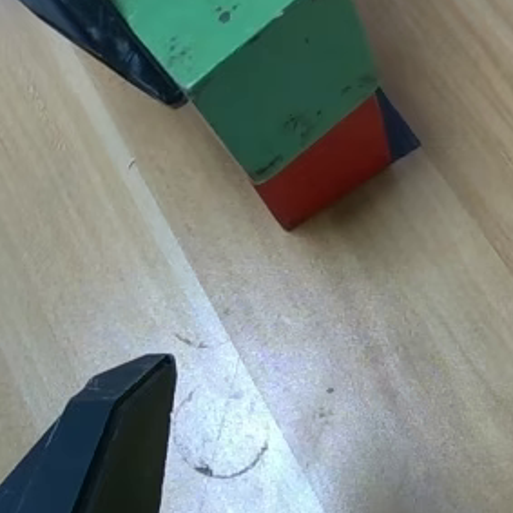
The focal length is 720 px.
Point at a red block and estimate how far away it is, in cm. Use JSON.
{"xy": [350, 153], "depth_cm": 20.1}
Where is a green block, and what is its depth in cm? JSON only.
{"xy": [236, 4], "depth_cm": 14.7}
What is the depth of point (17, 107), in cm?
25.3
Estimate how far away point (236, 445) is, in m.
0.208
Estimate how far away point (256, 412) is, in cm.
21.0
